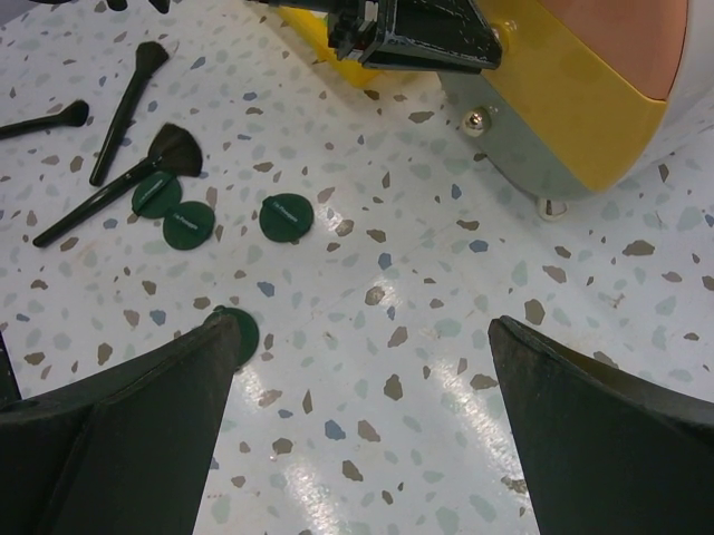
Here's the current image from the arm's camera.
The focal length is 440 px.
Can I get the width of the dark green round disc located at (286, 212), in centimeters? My estimate is 5 centimeters.
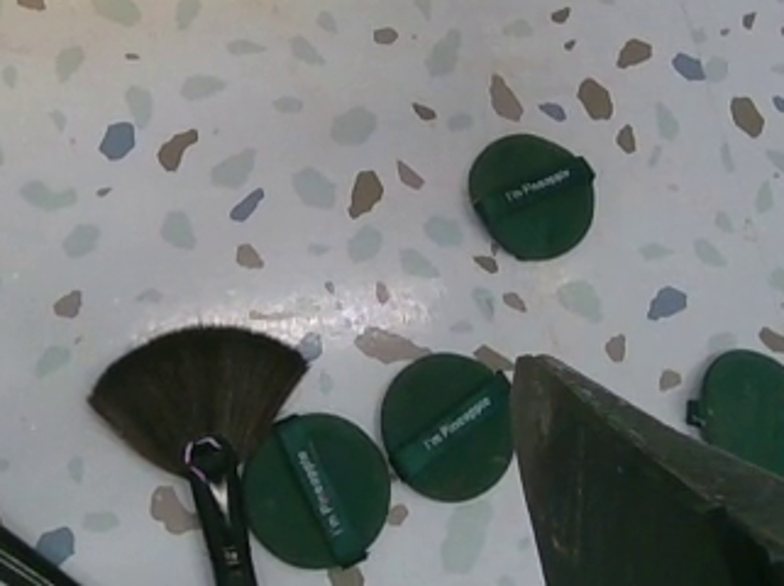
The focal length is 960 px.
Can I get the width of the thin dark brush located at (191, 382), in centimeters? My estimate is 5 centimeters.
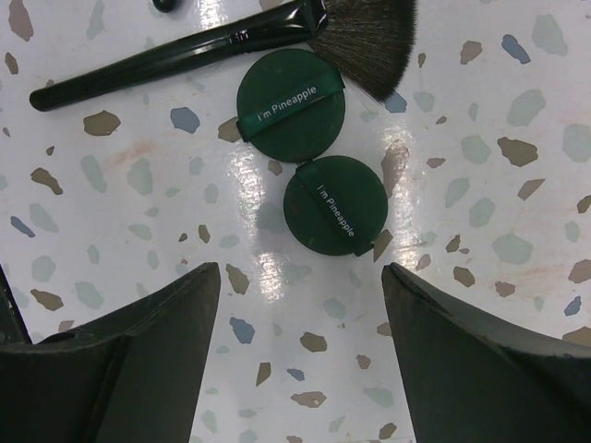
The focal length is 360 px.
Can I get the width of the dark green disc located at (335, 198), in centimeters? My estimate is 5 centimeters.
